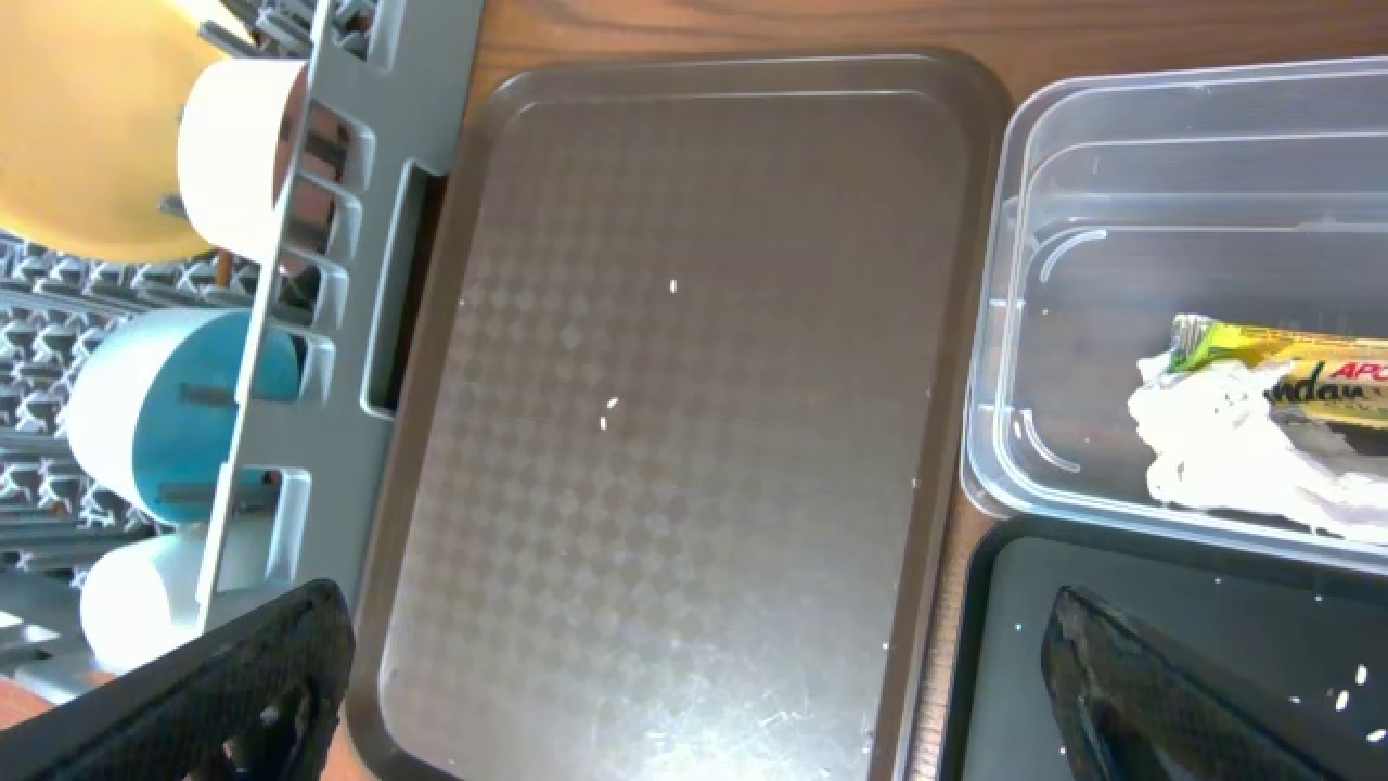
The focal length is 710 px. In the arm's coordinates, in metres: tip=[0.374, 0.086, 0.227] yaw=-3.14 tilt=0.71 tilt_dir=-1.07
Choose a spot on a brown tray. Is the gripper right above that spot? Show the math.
Brown tray: at (653, 562)
Where the gripper would land: (890, 558)
Gap right in the image ≈ -0.112 m
Gap up in the image ≈ -0.006 m
Image right, in the arm's axes = (cos(yaw), sin(yaw)) = (cos(-3.14), sin(-3.14)) = (-1.000, -0.002)
Image up, in the arm's axes = (-sin(yaw), cos(yaw)) = (0.002, -1.000)
Move = gap right × image right + gap up × image up = -0.112 × (-1.000, -0.002) + (-0.006) × (0.002, -1.000) = (0.112, 0.006) m
Goal = tip + move = (0.374, 0.086) + (0.112, 0.006) = (0.486, 0.092) m
Length of the move = √(0.112² + 0.006²) = 0.112 m
Lined up (within 0.02 m)? 0.112 ≥ 0.02, so no
